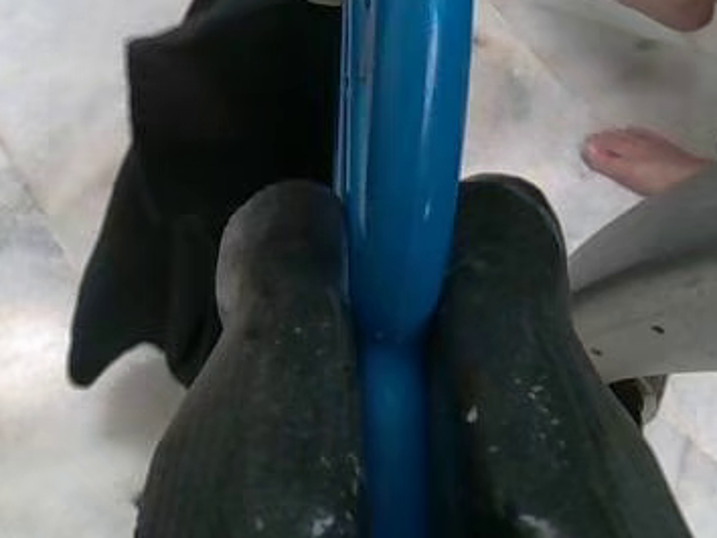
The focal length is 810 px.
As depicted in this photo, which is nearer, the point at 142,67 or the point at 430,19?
the point at 430,19

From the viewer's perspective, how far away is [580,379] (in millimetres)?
65

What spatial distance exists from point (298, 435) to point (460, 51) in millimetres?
35

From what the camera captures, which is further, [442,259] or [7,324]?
[7,324]

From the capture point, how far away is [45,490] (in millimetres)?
762

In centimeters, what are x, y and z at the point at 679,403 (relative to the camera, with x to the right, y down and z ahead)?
(34.2, 14.2, 89.4)

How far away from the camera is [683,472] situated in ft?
2.827

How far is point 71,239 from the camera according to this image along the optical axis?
878mm

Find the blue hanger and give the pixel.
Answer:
(406,31)

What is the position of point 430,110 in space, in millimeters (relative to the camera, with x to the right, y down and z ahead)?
(6, -13, 68)

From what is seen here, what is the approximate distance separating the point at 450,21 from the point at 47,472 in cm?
79.5

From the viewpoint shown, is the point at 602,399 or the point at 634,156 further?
the point at 634,156

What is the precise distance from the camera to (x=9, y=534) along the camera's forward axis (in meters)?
0.742

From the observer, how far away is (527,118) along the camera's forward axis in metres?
1.038

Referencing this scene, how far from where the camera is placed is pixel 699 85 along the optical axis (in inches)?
43.80

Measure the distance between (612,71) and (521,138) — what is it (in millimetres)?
188

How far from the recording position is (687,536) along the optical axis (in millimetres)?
65

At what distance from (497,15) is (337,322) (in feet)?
3.670
